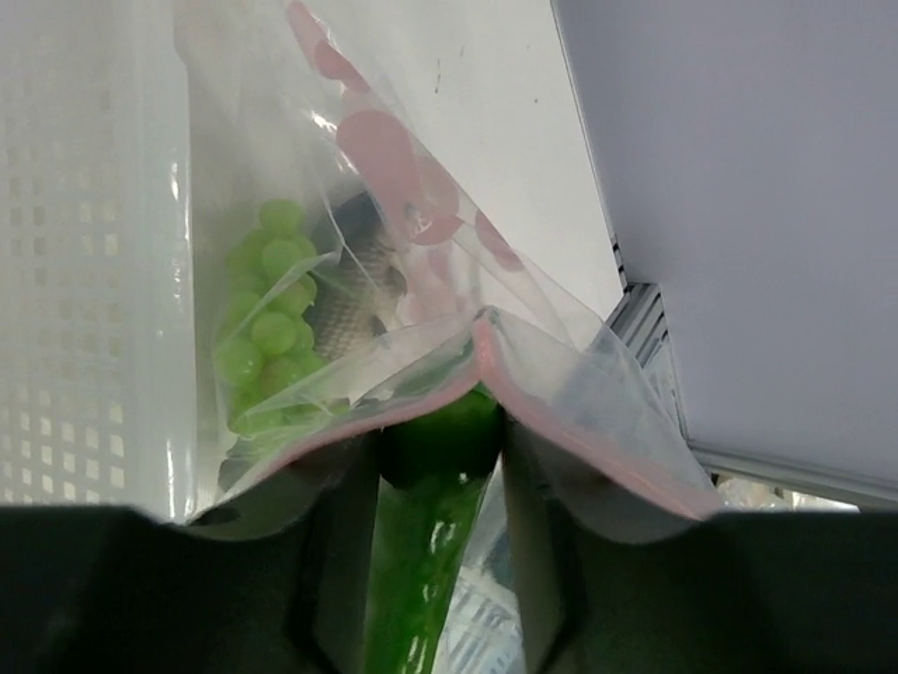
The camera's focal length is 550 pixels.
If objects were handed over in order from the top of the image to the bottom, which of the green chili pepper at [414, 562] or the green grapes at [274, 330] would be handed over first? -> The green grapes
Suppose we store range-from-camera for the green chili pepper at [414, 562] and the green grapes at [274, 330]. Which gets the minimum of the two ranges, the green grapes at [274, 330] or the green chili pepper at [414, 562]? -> The green chili pepper
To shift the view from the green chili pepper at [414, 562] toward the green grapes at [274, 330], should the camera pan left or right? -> Left
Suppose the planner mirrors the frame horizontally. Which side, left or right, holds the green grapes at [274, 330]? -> Right
